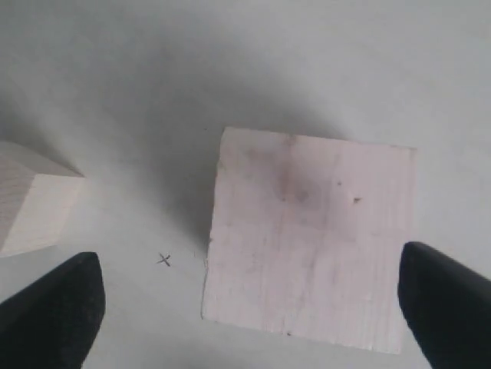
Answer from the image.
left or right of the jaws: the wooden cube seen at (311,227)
right

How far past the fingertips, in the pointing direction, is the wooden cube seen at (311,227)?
0.027 metres

